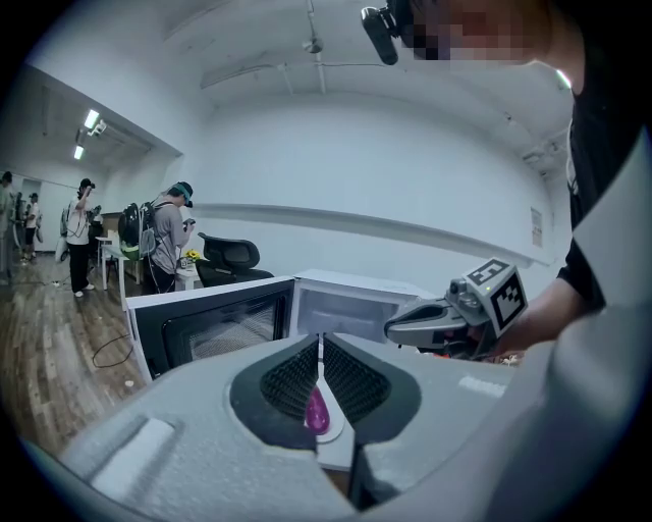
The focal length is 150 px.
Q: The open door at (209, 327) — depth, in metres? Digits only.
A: 0.19
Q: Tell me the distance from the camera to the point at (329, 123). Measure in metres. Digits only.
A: 1.34
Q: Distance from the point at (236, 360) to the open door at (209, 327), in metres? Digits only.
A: 0.19
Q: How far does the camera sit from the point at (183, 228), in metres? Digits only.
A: 1.06
